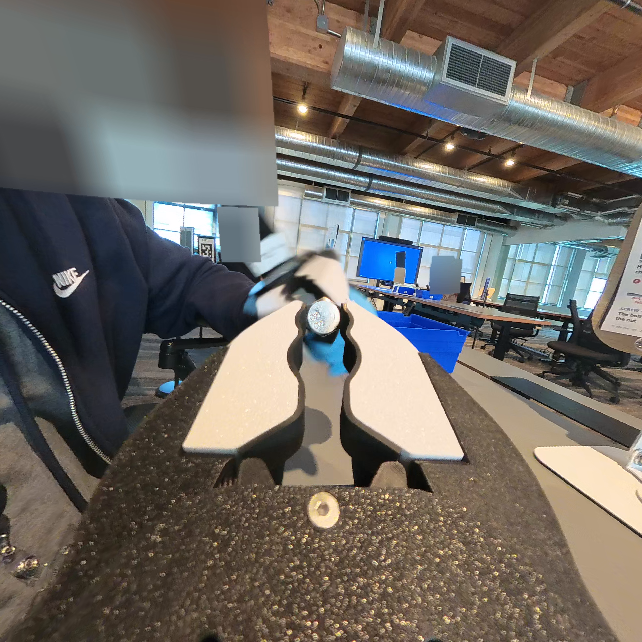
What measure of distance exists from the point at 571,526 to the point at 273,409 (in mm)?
331

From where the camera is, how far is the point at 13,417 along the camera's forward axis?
0.196 m

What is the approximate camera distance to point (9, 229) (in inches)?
8.67

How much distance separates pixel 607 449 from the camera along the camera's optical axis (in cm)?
36.8

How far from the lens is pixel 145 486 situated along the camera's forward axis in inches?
2.20

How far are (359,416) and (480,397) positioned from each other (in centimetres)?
53.4

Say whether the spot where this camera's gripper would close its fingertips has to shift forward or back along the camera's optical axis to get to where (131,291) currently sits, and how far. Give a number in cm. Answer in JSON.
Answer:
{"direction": "forward", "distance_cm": 19.8}

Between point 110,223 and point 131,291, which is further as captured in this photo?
point 131,291

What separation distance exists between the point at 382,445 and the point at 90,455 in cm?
31.4

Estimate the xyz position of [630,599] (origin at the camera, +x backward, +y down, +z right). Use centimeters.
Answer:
(-18.5, 19.1, 21.3)

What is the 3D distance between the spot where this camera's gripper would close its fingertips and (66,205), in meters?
0.298

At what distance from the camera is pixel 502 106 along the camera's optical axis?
7.775 feet

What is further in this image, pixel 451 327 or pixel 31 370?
pixel 451 327

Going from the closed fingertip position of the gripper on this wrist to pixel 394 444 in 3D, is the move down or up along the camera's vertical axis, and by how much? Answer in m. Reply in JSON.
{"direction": "down", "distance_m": 0.038}

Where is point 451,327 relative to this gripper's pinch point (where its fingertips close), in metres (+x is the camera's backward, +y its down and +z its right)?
(-0.493, 0.023, 0.307)

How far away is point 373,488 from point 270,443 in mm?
27

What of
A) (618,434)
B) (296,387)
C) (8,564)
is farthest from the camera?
(618,434)

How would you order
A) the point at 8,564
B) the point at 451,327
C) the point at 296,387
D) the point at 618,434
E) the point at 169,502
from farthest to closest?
1. the point at 451,327
2. the point at 618,434
3. the point at 8,564
4. the point at 296,387
5. the point at 169,502

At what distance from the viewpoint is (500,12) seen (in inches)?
92.58

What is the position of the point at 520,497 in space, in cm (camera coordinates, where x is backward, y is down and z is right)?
(-5.7, 3.7, 4.2)

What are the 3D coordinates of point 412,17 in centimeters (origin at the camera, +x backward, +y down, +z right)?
(-217.9, -245.3, 74.0)

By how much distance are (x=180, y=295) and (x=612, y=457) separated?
63.2 centimetres

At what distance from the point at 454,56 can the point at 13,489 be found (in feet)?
10.600

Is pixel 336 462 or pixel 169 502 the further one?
pixel 336 462

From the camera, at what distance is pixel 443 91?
227.0 cm

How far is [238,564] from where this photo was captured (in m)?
0.043

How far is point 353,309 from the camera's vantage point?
0.393 feet
